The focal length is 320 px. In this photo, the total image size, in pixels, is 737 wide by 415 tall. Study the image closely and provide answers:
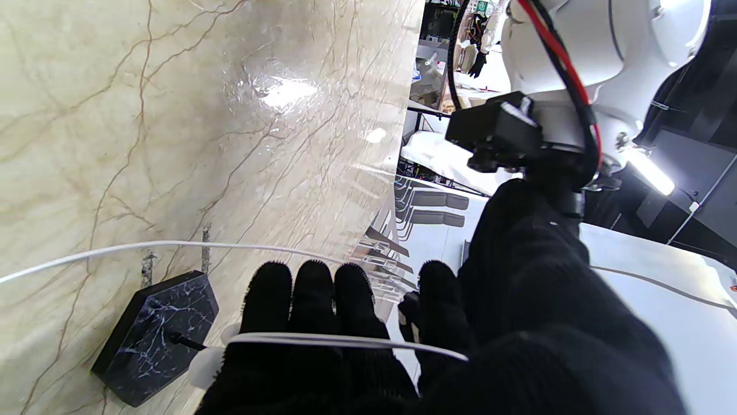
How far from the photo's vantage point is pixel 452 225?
1.200 meters

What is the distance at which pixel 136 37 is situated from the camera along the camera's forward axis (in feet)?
0.553

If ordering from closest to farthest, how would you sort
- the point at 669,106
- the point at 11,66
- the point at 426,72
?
the point at 11,66 → the point at 426,72 → the point at 669,106

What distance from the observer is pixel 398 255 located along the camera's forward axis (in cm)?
98.6

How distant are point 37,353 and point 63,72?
0.473 feet

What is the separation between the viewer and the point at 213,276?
28.6 centimetres

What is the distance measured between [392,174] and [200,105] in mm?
838

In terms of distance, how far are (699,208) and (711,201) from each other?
118mm

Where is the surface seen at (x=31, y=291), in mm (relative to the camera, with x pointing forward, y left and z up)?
(152, 166, -42)

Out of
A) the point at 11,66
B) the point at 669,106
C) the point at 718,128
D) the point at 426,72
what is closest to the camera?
the point at 11,66

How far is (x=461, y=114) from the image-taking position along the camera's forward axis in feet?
0.605

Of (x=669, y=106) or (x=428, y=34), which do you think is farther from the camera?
(x=669, y=106)

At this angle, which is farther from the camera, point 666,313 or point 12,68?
point 666,313

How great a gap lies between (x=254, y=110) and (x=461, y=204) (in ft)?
3.647

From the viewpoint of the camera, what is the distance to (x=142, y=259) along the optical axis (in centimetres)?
21.0

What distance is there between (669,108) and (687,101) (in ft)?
0.713

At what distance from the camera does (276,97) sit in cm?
30.7

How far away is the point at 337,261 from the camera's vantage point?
68.3 centimetres

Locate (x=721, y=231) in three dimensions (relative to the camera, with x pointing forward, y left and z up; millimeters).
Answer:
(2408, -2768, -192)

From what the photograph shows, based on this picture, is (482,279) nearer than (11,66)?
No

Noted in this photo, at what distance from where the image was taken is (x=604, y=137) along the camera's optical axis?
0.582 ft

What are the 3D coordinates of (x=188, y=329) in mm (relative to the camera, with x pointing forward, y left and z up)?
(248, 143, -97)

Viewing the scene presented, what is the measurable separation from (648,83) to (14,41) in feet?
1.006
